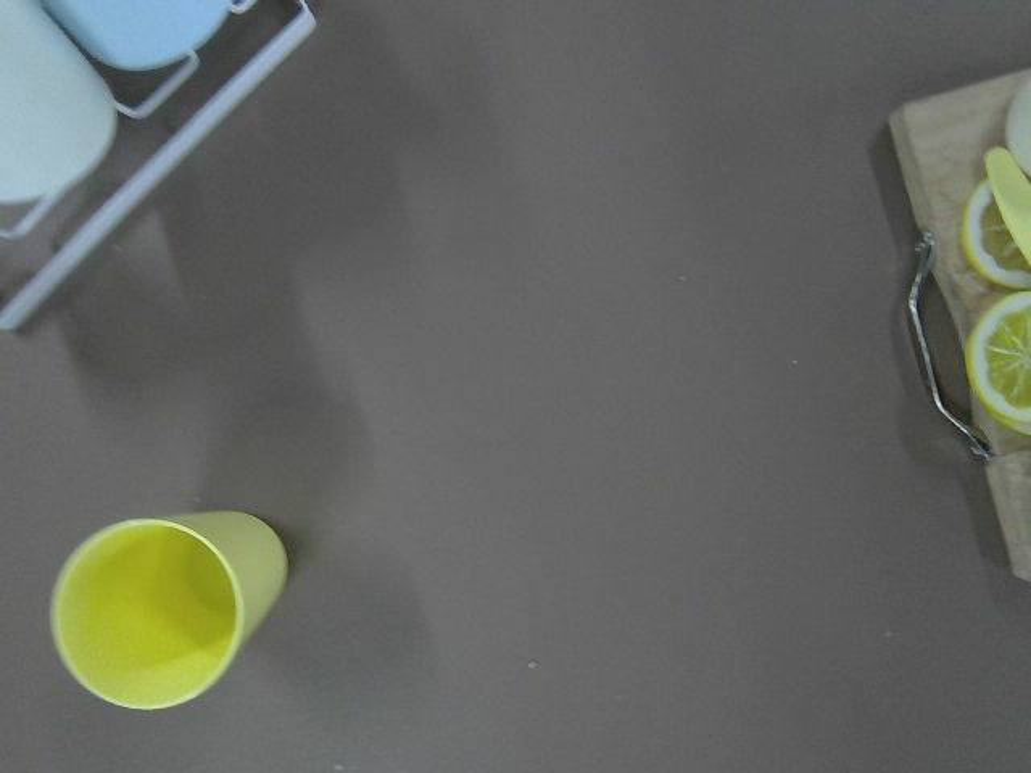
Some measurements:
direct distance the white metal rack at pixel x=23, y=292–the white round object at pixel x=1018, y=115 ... 19.0 inches.
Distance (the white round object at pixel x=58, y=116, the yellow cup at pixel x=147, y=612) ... 8.5 inches.
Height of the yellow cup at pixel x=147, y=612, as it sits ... 3.3 inches.
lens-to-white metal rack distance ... 14.9 inches.
